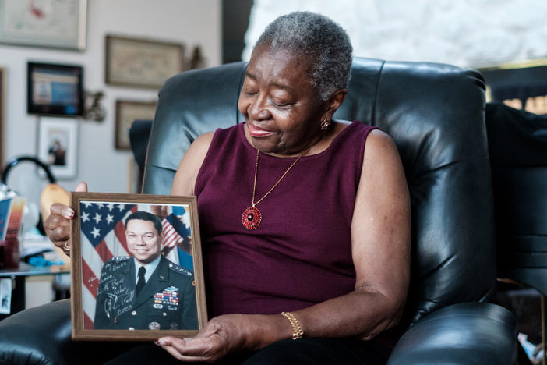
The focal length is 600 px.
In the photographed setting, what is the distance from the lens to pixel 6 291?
187 centimetres

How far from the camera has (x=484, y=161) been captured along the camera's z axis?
1549mm

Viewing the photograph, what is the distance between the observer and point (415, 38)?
371 cm

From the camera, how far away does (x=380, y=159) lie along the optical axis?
1.38 metres

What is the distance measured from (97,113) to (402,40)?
216 centimetres

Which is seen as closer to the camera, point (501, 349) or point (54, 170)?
point (501, 349)

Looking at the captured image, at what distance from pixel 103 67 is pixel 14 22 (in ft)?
2.09

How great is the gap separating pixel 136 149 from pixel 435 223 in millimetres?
1260

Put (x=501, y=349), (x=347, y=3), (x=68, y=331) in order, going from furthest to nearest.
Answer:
(x=347, y=3)
(x=68, y=331)
(x=501, y=349)

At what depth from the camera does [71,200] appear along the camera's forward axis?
1201 millimetres

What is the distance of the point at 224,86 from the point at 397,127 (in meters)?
0.53

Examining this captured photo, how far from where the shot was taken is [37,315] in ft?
4.17

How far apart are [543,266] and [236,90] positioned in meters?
1.04

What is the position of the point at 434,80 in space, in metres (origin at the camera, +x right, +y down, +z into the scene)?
(0.44, -0.28, 1.63)

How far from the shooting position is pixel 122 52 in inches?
172

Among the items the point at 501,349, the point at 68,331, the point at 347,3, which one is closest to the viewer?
the point at 501,349

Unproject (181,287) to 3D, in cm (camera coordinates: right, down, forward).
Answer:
(-19, 21, 123)

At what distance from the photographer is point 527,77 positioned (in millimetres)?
3486

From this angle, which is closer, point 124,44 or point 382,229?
point 382,229

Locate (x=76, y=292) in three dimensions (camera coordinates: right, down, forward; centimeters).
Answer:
(-37, 21, 113)

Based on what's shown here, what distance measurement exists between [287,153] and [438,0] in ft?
8.54

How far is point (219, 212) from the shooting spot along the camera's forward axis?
1432mm

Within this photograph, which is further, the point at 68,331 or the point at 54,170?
the point at 54,170
